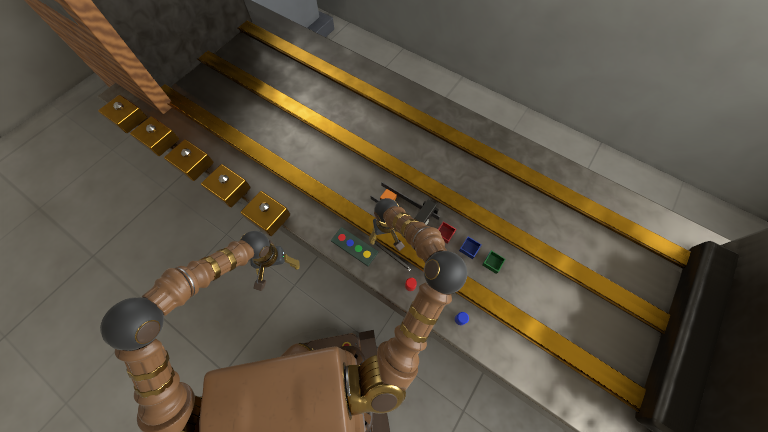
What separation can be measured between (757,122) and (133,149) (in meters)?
4.029

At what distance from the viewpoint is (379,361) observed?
756 mm

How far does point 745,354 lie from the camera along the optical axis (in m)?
0.947

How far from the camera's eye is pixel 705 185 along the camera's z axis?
2322mm

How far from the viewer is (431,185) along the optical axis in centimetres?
137.5

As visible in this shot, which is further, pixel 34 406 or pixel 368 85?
pixel 34 406

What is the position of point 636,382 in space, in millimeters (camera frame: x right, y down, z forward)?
(831, 548, 1098)

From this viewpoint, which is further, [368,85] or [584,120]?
[584,120]

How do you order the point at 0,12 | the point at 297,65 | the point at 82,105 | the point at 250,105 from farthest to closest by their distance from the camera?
the point at 82,105, the point at 0,12, the point at 297,65, the point at 250,105

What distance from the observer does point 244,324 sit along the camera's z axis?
78.26 inches

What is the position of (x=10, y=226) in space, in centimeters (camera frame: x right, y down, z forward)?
(-251.7, 7.1, 225.0)

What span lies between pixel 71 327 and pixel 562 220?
2.725 m

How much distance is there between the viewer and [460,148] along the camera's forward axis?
4.831ft

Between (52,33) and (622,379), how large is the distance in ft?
13.158

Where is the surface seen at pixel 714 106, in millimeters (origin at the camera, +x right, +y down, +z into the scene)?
(1913, -634, 1933)

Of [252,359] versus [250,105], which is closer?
[250,105]

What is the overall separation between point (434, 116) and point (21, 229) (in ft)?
9.218

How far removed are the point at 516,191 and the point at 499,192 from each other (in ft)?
0.236

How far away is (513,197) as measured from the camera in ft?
4.540

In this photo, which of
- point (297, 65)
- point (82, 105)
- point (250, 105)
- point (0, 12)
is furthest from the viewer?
point (82, 105)

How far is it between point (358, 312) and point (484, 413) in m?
0.873

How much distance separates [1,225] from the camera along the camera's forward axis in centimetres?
225.3

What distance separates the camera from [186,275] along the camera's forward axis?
0.672 m
